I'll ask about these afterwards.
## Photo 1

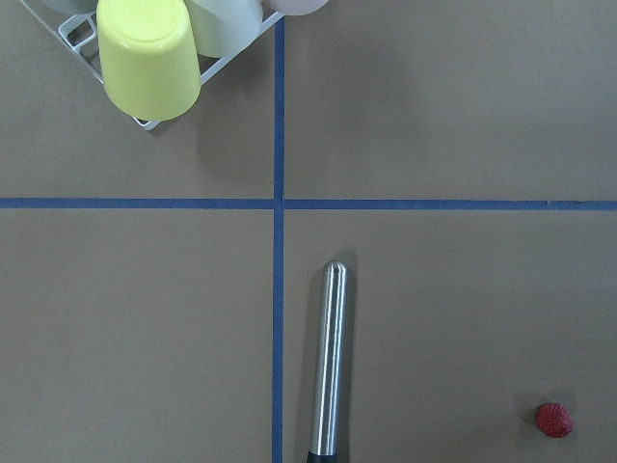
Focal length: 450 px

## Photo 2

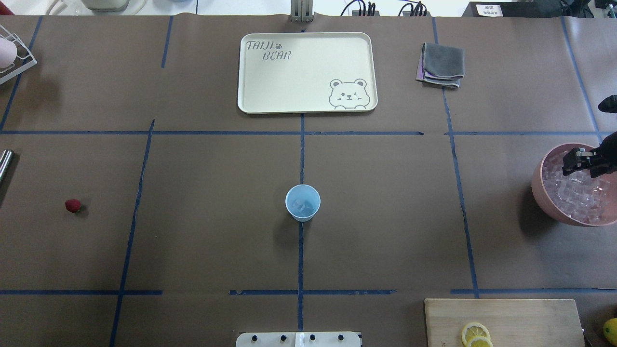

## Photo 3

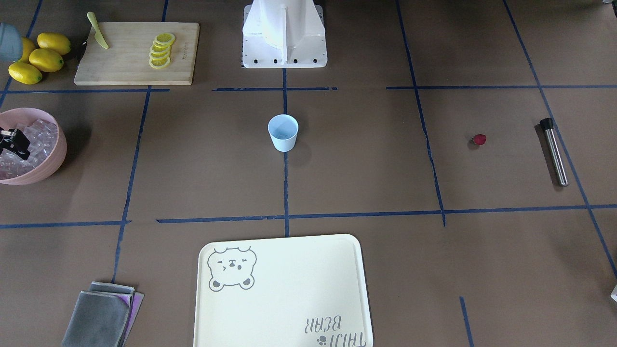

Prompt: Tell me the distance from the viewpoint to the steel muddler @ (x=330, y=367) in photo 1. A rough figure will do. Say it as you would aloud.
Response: Forty-one centimetres.

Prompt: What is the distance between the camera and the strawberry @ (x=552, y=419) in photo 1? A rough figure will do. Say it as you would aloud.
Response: Forty centimetres.

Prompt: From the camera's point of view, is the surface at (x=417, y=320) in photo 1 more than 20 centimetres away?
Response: Yep.

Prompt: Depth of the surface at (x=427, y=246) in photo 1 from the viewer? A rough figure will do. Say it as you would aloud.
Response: Forty-four centimetres.

